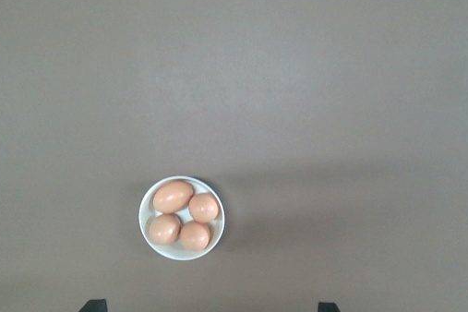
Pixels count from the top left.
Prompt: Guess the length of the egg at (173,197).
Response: 5.9 centimetres.

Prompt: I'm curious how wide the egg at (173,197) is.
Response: 4.1 centimetres.

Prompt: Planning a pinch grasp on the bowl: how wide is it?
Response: 12.1 centimetres.

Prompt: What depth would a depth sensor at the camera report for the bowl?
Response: 50.8 centimetres.

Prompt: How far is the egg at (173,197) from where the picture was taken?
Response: 49.6 centimetres.

